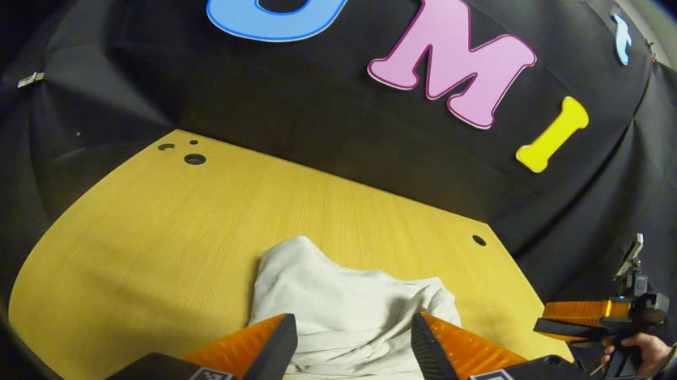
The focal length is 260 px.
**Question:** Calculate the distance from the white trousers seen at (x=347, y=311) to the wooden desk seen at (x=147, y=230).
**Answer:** ~355 mm.

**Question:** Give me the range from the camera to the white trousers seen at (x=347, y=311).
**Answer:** ~280 mm.

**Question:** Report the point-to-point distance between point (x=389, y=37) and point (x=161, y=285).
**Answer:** ~599 mm.

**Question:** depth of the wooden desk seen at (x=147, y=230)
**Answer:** ~349 mm.

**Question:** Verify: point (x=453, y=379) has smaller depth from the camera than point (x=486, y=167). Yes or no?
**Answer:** Yes.

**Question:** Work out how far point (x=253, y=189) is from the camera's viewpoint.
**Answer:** ~562 mm.

